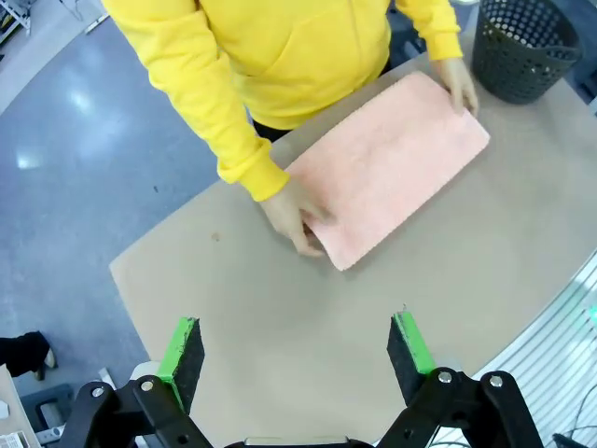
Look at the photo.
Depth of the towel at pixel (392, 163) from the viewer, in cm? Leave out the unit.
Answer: 59.7
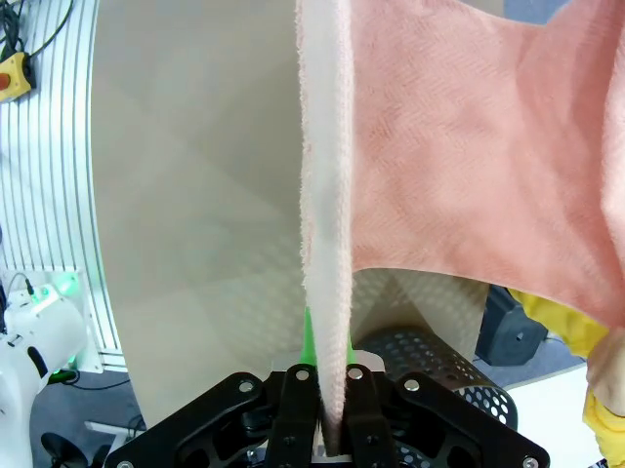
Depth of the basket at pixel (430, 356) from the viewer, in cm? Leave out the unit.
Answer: 41.7
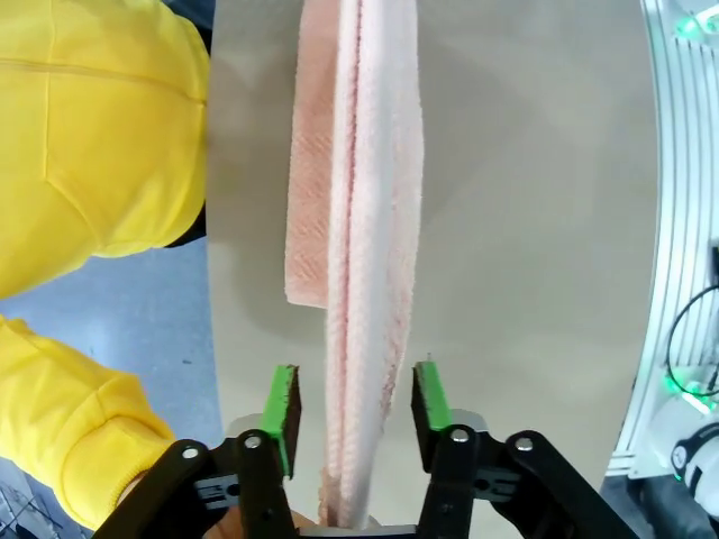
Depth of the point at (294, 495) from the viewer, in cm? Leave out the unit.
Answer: 58.8
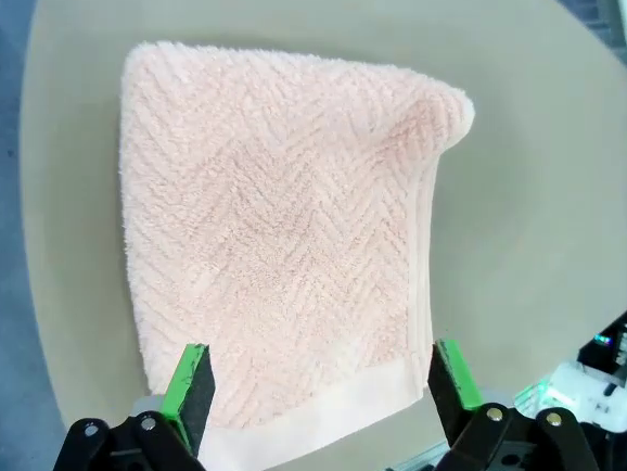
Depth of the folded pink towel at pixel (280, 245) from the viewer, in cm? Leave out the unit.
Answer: 25.5
